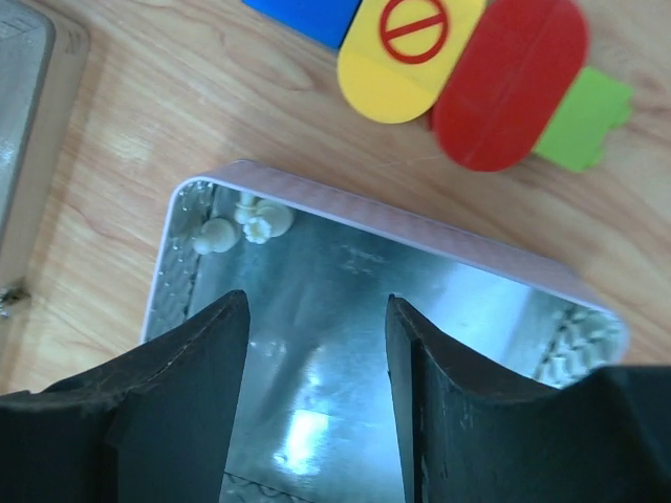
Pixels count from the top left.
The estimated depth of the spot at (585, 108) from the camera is 15.4 centimeters.
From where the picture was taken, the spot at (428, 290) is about 21.0 centimeters away.
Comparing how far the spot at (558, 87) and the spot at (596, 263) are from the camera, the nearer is the spot at (558, 87).
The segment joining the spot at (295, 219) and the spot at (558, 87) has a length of 11.7 centimeters.
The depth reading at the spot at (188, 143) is 20.5 centimeters.
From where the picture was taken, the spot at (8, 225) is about 20.4 centimeters away.
